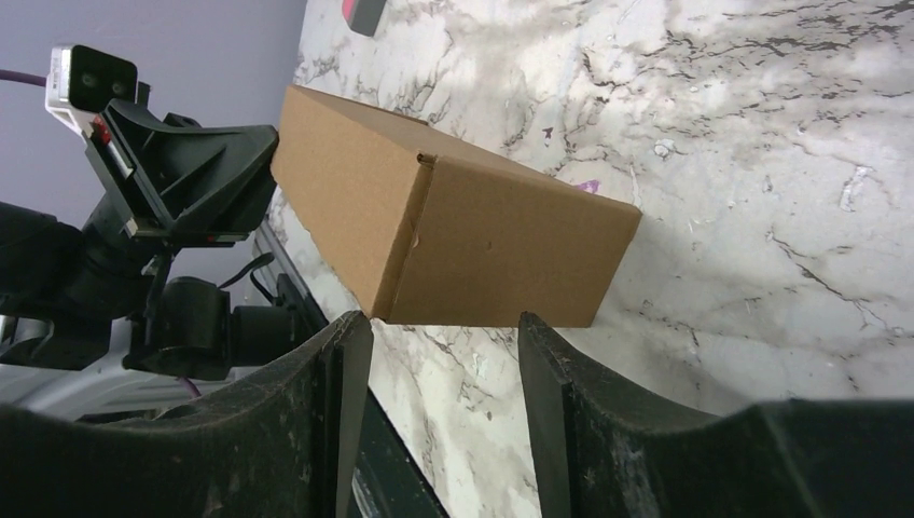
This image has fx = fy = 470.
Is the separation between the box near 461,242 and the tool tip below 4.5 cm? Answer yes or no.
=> yes
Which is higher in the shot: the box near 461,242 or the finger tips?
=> the box near 461,242
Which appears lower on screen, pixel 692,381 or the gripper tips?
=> pixel 692,381
